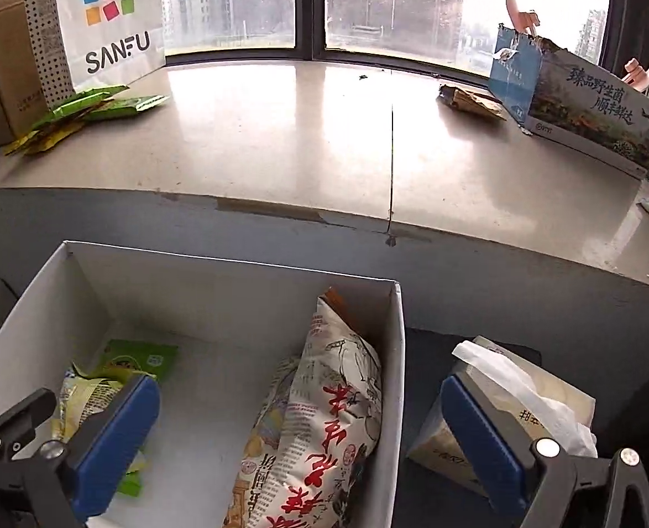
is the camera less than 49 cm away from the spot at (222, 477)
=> yes
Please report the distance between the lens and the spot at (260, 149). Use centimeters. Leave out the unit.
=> 33
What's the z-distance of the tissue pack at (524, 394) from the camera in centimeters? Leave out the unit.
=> 16
